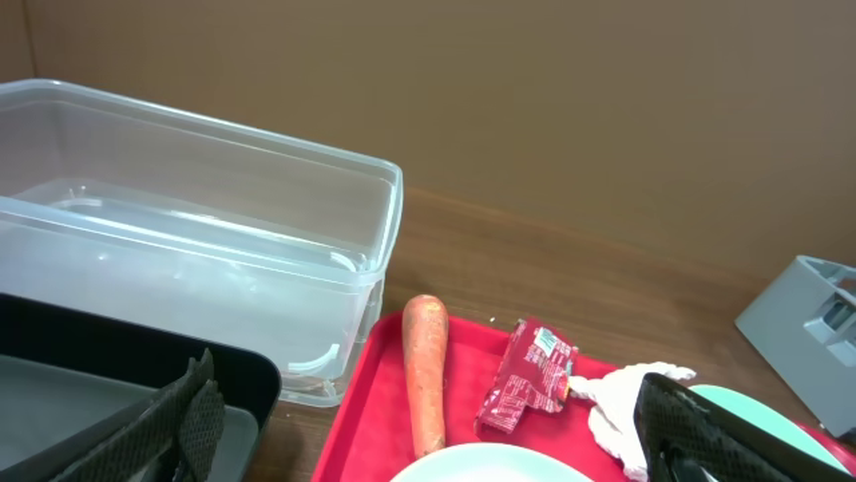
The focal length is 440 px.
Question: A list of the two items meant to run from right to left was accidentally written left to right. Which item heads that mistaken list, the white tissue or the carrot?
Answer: the carrot

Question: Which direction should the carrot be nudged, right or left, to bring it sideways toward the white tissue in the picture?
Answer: right

